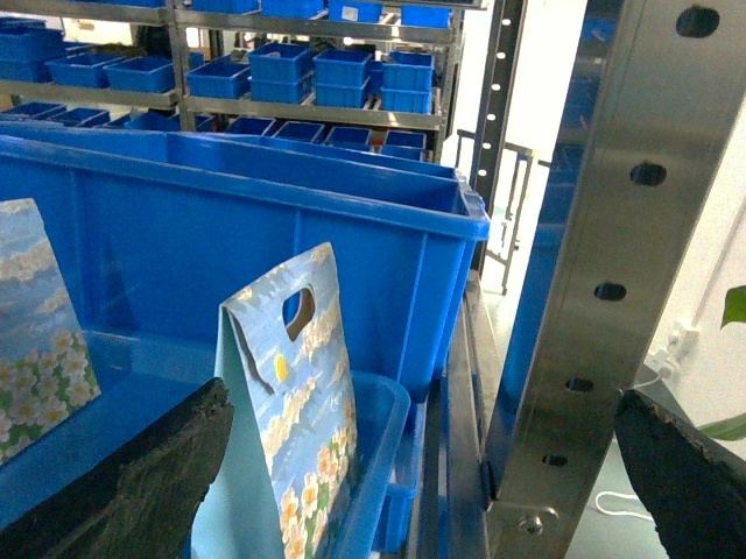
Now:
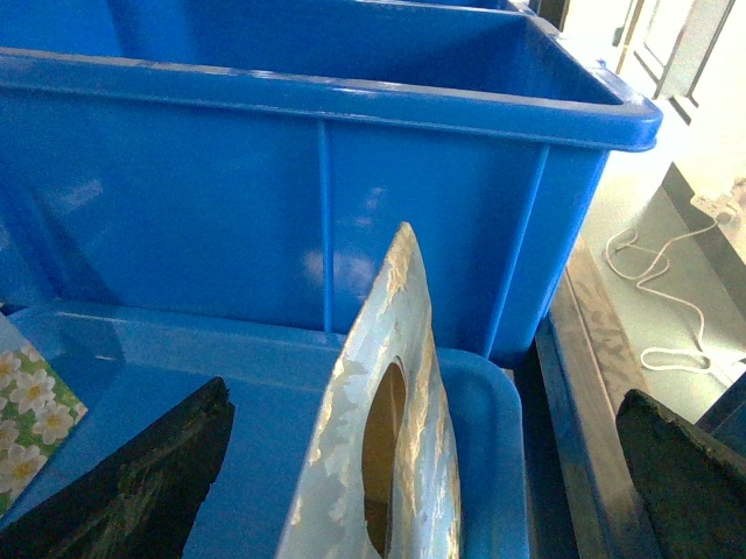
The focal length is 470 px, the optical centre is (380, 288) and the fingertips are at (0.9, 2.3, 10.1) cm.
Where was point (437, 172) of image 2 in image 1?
[367, 247]
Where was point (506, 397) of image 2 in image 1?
[400, 396]
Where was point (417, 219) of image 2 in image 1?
[355, 279]
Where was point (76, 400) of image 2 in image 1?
[96, 382]
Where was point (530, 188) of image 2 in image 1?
[419, 259]
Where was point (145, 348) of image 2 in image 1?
[148, 361]
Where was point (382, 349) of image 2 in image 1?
[301, 277]
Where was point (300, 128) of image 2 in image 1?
[284, 213]
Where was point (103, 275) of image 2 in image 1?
[134, 306]
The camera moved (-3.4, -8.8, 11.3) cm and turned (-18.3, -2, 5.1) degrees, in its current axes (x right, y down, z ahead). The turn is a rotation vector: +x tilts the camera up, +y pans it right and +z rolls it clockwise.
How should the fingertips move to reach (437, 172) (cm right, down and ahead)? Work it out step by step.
Same point in image 1: (367, 247)
Lens distortion: small
With the camera's turn undone = (367, 247) rotated by (18.3, 2, -5.1) degrees = (372, 87)
Disparity in y = 87 - 172 = -85 px
Pixels from centre = 87 - 288 = -201 px
Depth = (focal length × move down - pixels from centre × move ahead) / disparity = (470 × (-8.8) - (-201) × 11.3) / (-85) = (-4136 - (-2271.3)) / (-85) = -1864.7 / (-85) = 21.9 cm
Right of the camera = (x - centre x) × depth / focal length = (437 - 380) × 21.9 / 470 = 2.7 cm
Down from the camera = (y - centre y) × depth / focal length = (172 - 288) × 21.9 / 470 = -5.4 cm
Offset = (right, down, depth) - fingertips = (2.7, -5.4, 21.9) - (0.9, 2.3, 10.1) = (1.8, -7.7, 11.8) cm
Between the fingers? no
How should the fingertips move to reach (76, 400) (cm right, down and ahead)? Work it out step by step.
Same point in image 1: (96, 382)
Lens distortion: small
With the camera's turn undone = (96, 382) rotated by (18.3, 2, -5.1) degrees = (126, 253)
Disparity in y = 253 - 400 = -147 px
Pixels from centre = 253 - 288 = -35 px
Depth = (focal length × move down - pixels from centre × move ahead) / disparity = (470 × (-8.8) - (-35) × 11.3) / (-147) = (-4136 - (-395.5)) / (-147) = -3740.5 / (-147) = 25.4 cm
Right of the camera ≈ -16.6 cm
Down from the camera ≈ 6.1 cm
Offset = (right, down, depth) - fingertips = (-16.6, 6.1, 25.4) - (0.9, 2.3, 10.1) = (-17.5, 3.8, 15.3) cm
Between the fingers? no
